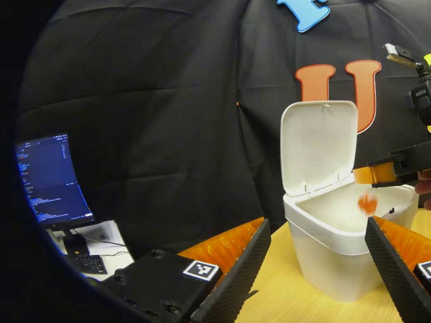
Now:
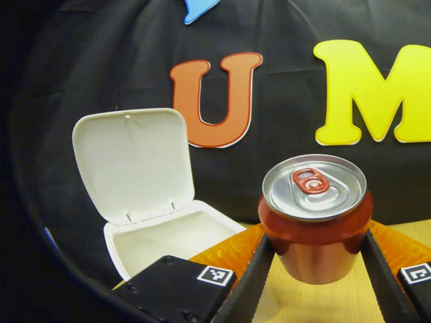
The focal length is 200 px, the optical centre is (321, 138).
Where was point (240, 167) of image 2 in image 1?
[365, 152]
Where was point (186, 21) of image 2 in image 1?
[300, 29]
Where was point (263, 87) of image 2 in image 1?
[384, 88]
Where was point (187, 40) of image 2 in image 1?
[305, 46]
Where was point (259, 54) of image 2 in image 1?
[377, 62]
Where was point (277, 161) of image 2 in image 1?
[396, 147]
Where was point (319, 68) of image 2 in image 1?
[428, 75]
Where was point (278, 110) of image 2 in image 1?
[400, 107]
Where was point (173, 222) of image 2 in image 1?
[338, 189]
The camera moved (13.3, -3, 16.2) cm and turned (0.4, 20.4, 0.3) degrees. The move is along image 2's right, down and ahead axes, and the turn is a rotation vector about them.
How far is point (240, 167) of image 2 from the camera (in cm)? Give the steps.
Match in image 1: (365, 152)
Lens distortion: too large to triangulate
Estimated depth ≈ 50.2 cm
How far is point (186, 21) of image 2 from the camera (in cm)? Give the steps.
Match in image 1: (300, 29)
Lens distortion: too large to triangulate
Estimated depth ≈ 45.0 cm
